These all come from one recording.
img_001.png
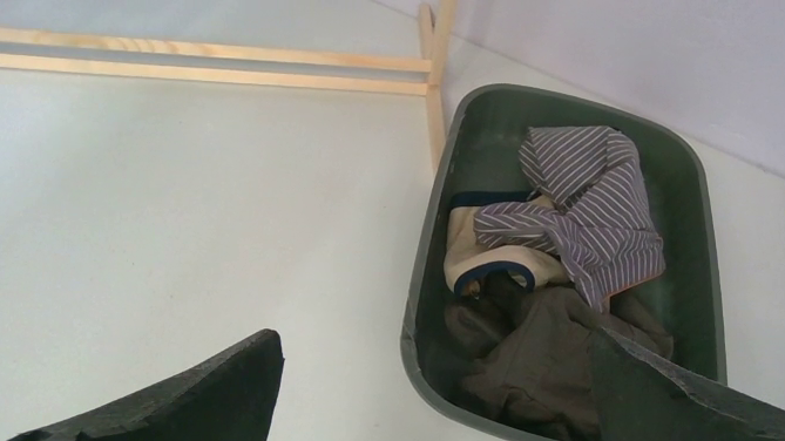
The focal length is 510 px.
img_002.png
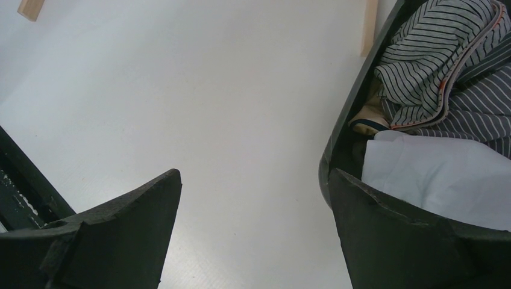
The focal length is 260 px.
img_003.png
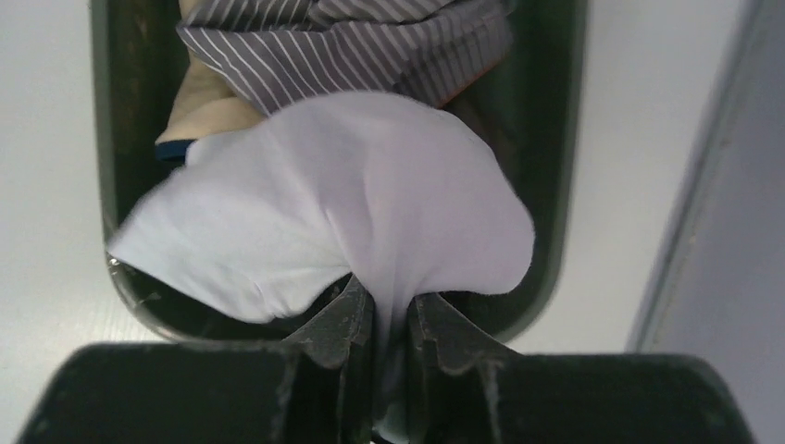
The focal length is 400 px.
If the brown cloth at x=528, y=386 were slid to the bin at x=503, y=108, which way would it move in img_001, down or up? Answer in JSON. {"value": "up"}
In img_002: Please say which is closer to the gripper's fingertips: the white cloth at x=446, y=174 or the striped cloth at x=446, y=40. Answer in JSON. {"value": "white cloth"}
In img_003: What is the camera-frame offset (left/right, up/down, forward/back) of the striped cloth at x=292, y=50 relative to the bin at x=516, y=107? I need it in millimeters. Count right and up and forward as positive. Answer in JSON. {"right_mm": -128, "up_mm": 10, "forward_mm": -63}
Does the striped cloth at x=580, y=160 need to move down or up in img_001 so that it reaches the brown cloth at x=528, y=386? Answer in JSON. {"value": "down"}
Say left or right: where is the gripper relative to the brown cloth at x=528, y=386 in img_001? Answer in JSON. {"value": "left"}
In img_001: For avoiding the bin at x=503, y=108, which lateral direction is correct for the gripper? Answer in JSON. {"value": "left"}
